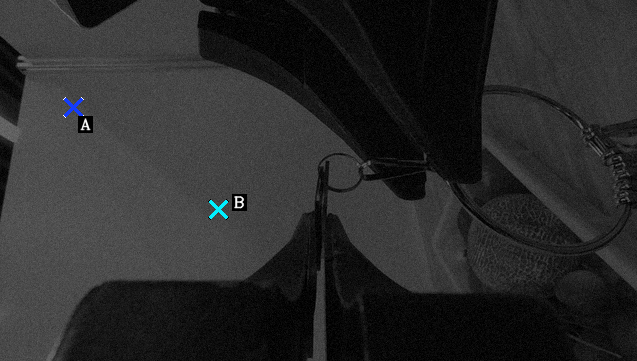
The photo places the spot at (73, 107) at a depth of 31.6 in.
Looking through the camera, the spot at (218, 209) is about 30.0 in away.
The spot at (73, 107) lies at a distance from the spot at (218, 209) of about 18.0 in.
